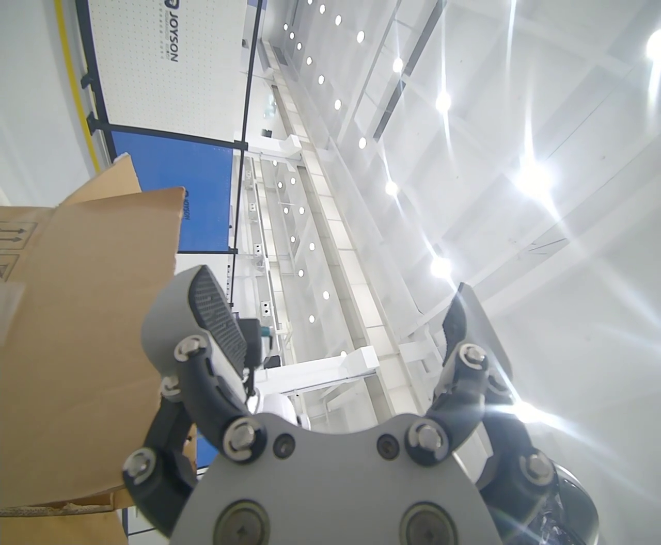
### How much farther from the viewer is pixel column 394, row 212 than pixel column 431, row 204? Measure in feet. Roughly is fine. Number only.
3

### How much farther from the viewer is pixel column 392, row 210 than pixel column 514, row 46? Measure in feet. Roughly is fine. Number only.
10

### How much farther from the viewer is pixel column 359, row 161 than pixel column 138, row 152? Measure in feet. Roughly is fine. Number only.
18

